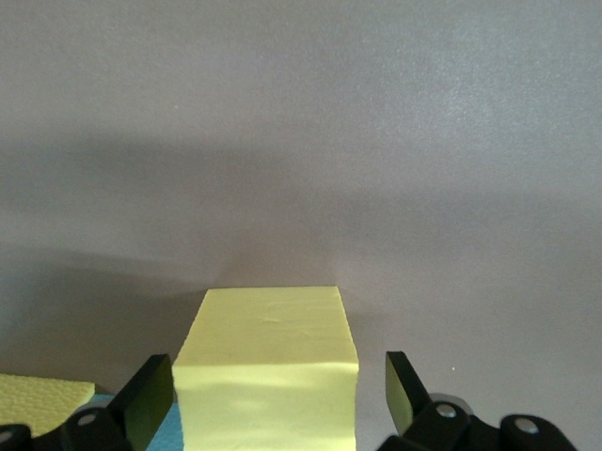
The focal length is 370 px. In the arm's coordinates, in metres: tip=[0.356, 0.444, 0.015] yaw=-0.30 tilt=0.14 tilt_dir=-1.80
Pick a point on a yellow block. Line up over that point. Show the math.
Yellow block: pixel (267, 367)
Spot straight below the gripper: (279, 359)
Error right in the picture ≈ -0.001 m
Error up in the picture ≈ 0.025 m, after correcting for the viewing angle (in raw pixels, the point is below the landing spot)
Picture right, in the arm's axes = (cos(yaw), sin(yaw)) = (cos(-0.30), sin(-0.30)) = (0.955, -0.296)
Picture up, in the arm's axes = (-sin(yaw), cos(yaw)) = (0.296, 0.955)
Move = error right × picture right + error up × picture up = -0.001 × (0.955, -0.296) + 0.025 × (0.296, 0.955) = (0.006, 0.024) m
New position = tip + move = (0.356, 0.444) + (0.006, 0.024) = (0.362, 0.468) m
Distance to move = √(0.006² + 0.024²) = 0.025 m
Lined up before the move (within 0.02 m)? 0.025 ≥ 0.02, so no
